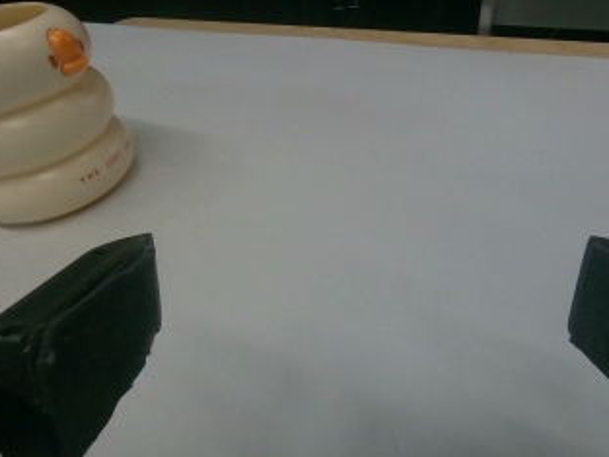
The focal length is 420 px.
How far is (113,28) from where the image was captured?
1.823ft

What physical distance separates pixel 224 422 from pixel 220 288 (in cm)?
6.4

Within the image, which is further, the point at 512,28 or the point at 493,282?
the point at 512,28

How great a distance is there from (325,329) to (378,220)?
71 millimetres

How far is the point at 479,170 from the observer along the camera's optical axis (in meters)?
0.242

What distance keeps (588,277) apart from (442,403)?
80 millimetres

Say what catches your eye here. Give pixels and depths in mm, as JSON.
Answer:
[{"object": "holder", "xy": [26, 111], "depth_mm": 213}]

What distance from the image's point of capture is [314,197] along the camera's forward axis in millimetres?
241

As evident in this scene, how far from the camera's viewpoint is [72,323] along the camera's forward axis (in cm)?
6.2

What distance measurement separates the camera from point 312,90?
349mm

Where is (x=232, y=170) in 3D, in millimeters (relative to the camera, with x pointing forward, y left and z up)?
(272, 46, 37)

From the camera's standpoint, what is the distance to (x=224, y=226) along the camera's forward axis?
9.09 inches

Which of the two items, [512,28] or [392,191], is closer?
[392,191]

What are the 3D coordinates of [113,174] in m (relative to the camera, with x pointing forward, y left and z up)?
(0.257, 0.114, 0.033)

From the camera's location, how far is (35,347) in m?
0.056

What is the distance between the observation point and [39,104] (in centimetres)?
21.6

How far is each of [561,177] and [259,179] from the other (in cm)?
17.3

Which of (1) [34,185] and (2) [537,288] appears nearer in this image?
(2) [537,288]
